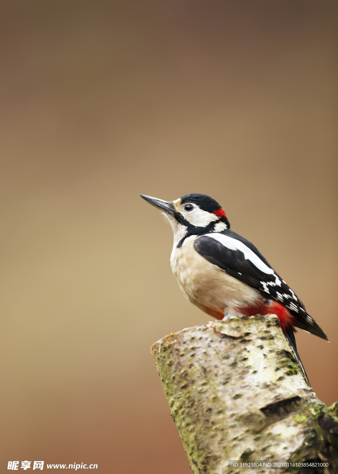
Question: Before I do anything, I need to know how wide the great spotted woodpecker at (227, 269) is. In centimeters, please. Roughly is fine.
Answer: 7 centimeters wide.

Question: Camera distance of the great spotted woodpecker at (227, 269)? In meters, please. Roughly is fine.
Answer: Depth: 0.39 meters.

